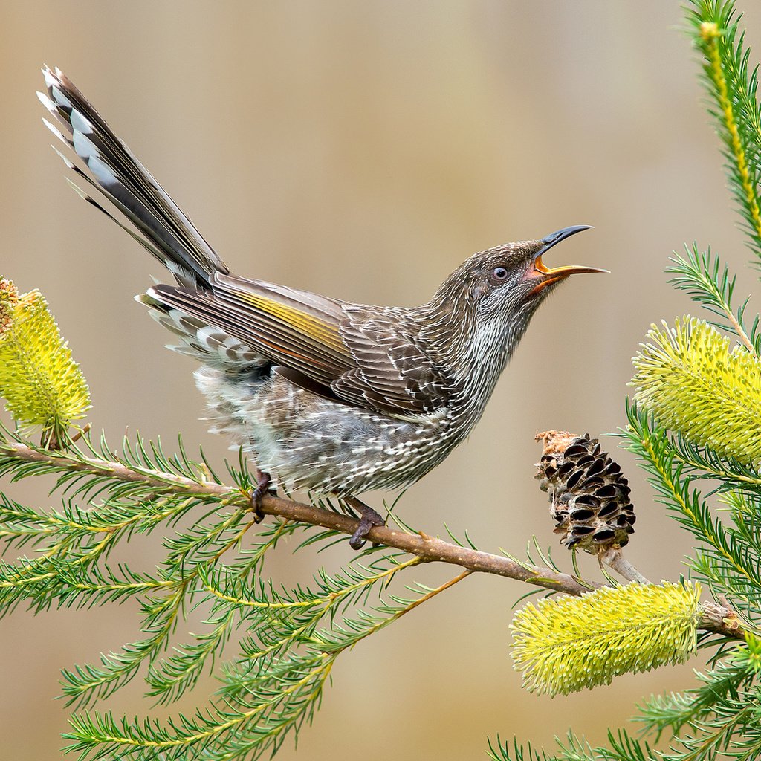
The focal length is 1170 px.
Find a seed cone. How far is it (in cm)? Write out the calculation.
Location: (585, 492)
Edge pixels: (553, 431), (611, 546)
Apparent size = sqrt((611 - 553)^2 + (546 - 431)^2) = 129 px
Physical size: about 5.3 cm
Distance from the camera = focal length * physical size / apparent size = 1170 * 5.3 / 129 = 48.1 cm
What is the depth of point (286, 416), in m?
0.65
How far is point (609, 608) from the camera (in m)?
0.41
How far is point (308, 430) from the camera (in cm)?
64.5
